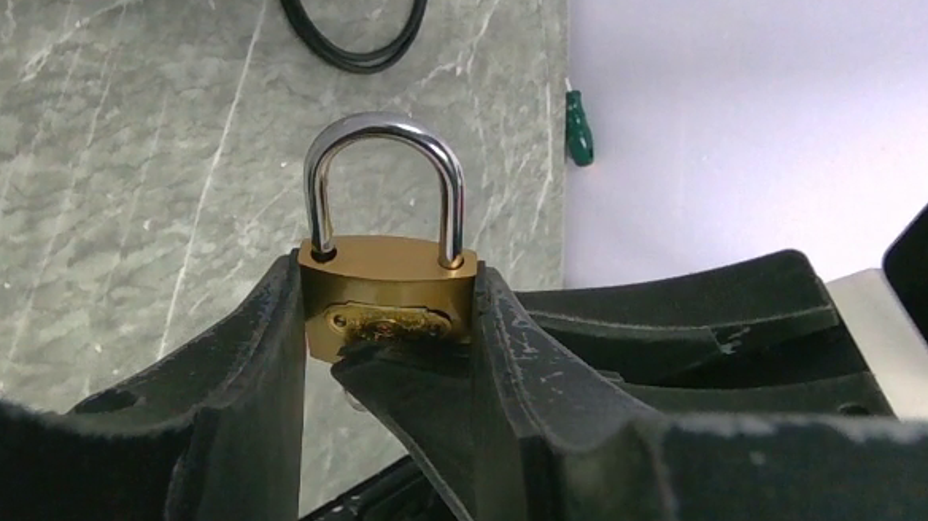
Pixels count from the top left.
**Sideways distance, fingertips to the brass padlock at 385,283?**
0.002 m to the left

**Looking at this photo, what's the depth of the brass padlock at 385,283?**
0.135 m

